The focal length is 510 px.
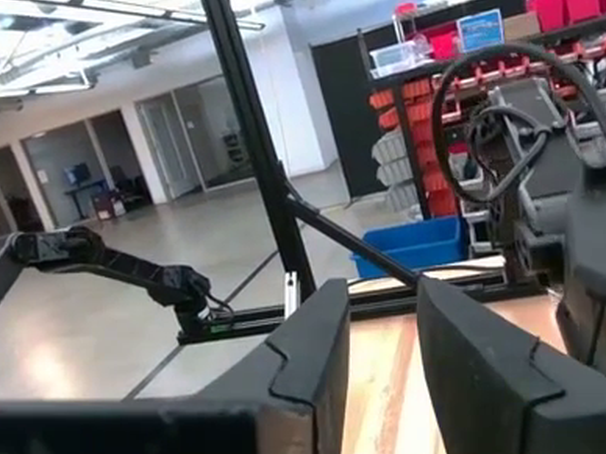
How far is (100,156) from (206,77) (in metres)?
1.479

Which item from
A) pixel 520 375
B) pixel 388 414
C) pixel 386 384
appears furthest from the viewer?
pixel 386 384

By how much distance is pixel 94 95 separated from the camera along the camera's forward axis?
5.580 m

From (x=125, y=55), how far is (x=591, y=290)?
235.17 inches

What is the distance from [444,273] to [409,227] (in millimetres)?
1741

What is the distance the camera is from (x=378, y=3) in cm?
508.7

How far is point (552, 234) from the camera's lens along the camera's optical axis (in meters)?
0.271

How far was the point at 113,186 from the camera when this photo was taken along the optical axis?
5.747 m

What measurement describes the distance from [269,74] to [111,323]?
9.947 ft

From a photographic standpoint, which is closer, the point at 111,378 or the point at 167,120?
the point at 111,378

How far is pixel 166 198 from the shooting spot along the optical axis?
5.839 metres

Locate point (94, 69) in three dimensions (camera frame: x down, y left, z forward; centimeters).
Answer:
(-172.9, 227.2, 552.9)

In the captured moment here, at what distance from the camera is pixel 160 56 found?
18.099 ft

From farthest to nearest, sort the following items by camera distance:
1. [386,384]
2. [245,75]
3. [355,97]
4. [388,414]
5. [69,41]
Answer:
[69,41]
[355,97]
[245,75]
[386,384]
[388,414]

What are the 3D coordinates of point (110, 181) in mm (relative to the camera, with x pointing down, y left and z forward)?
(-514, 2156, 5729)

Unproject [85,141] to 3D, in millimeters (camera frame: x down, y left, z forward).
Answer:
(-964, 2423, 5686)

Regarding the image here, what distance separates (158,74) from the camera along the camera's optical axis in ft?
18.219

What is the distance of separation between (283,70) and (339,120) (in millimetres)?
1024

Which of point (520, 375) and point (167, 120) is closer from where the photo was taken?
point (520, 375)

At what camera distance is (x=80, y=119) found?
561.3 cm

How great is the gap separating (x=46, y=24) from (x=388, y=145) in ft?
13.317

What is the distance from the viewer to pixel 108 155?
5732 mm

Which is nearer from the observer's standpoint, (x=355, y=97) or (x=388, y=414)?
(x=388, y=414)
